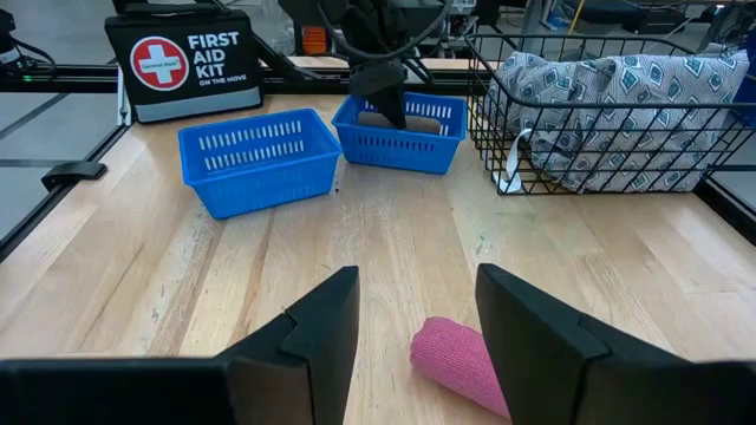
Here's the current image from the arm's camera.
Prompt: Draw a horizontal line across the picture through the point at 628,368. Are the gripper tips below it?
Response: No.

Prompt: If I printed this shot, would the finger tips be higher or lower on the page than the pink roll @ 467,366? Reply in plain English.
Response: The finger tips are higher in the shot.

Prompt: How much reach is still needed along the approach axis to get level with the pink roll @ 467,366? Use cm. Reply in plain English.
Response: 9.7 cm from the fingertips.

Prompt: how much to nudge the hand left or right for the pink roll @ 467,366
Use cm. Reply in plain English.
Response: My estimate is 4.3 cm right.

